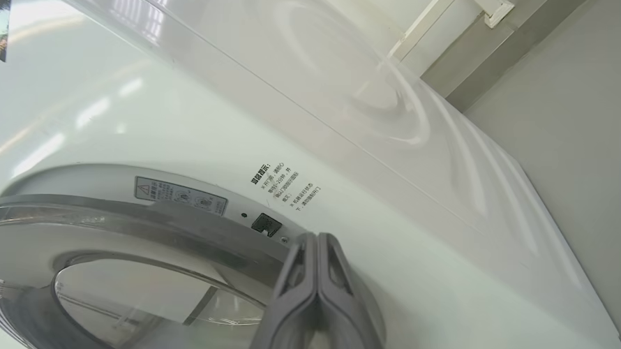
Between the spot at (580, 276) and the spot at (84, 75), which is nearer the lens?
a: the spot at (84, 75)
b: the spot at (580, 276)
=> a
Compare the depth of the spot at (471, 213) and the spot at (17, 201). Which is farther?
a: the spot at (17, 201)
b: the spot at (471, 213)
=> b
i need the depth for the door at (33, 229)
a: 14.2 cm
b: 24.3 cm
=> b
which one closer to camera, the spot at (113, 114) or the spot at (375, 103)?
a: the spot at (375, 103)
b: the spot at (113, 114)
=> b
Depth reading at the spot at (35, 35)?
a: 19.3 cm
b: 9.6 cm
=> a
